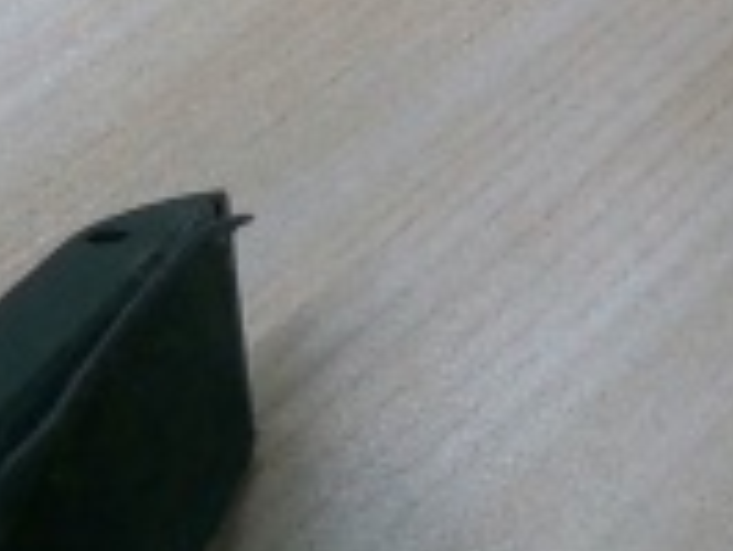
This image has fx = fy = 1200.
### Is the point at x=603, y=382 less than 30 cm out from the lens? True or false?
True.

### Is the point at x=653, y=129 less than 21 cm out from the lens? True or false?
True.

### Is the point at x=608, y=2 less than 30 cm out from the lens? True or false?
True.

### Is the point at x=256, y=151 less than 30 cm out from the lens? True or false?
True.

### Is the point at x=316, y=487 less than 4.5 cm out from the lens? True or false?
False.

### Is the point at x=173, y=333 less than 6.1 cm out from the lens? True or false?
False.

